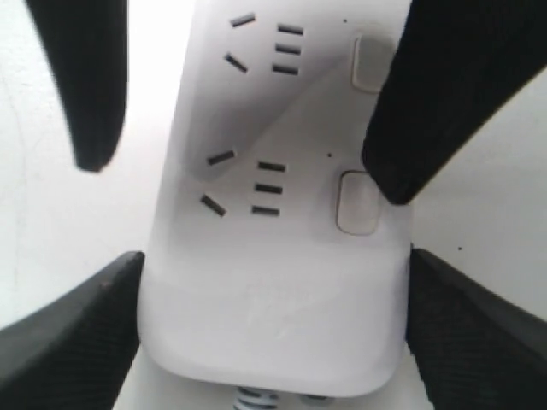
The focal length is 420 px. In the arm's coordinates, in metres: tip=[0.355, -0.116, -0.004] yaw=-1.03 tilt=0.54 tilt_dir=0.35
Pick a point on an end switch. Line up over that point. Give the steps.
End switch: pixel (358, 204)
Where the gripper would land: (277, 298)
Error right in the picture ≈ 0.019 m
Error up in the picture ≈ 0.025 m
Picture right, in the arm's axes = (cos(yaw), sin(yaw)) = (cos(-1.03), sin(-1.03)) = (0.515, -0.857)
Picture up, in the arm's axes = (-sin(yaw), cos(yaw)) = (0.857, 0.515)
Move = error right × picture right + error up × picture up = 0.019 × (0.515, -0.857) + 0.025 × (0.857, 0.515) = (0.031, -0.003) m
Goal = tip + move = (0.355, -0.116) + (0.031, -0.003) = (0.386, -0.119) m
Length of the move = √(0.031² + (-0.003)²) = 0.031 m
Lined up before the move (within 0.02 m)? 0.031 ≥ 0.02, so no
